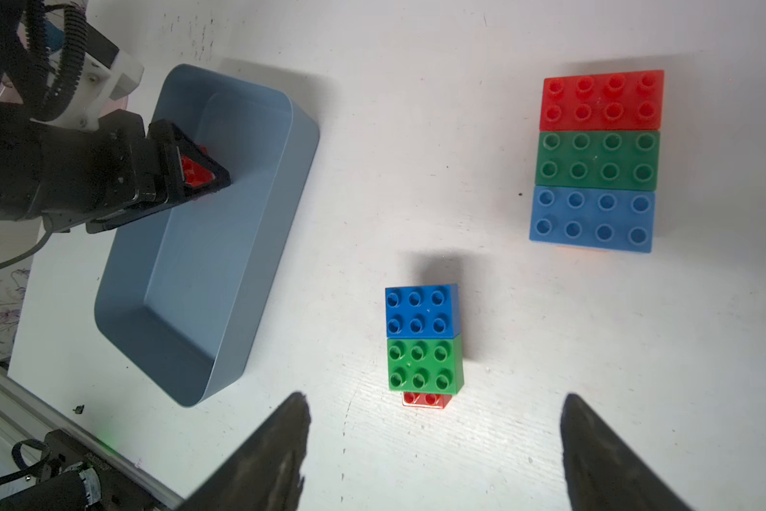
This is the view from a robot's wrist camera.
Q: Is the green brick near (581, 158)'s width bigger than 1 centimeter? Write 1 for yes and 0 for no.
A: 1
Q: Tell me how far into the scene the green brick near (581, 158) sits, measured from the camera. [cm] No need to be exact.
A: 19 centimeters
Q: To grasp the red lego brick near (610, 100), what opening width is needed? [cm] No need to be exact.
A: 3 centimeters
